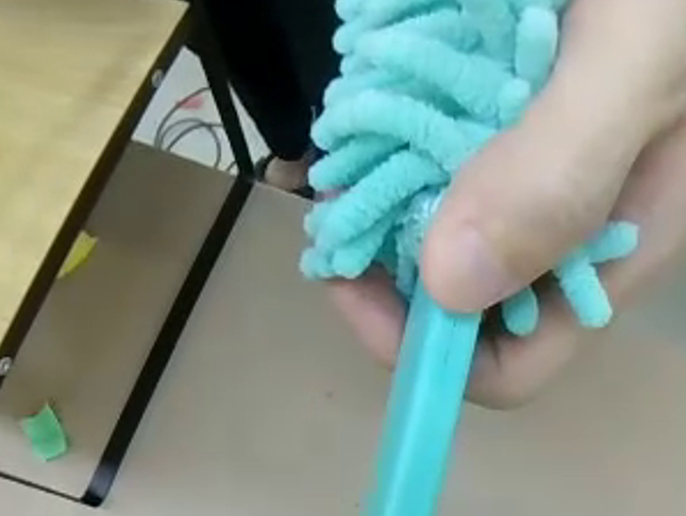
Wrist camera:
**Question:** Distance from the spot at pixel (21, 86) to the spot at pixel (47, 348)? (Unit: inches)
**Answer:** 7.0 in

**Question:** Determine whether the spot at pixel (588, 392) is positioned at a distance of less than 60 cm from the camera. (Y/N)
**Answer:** Y

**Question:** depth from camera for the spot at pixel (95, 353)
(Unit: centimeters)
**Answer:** 44.3 cm

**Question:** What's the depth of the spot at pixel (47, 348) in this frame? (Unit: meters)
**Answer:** 0.446 m

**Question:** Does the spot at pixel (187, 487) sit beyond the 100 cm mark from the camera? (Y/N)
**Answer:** N

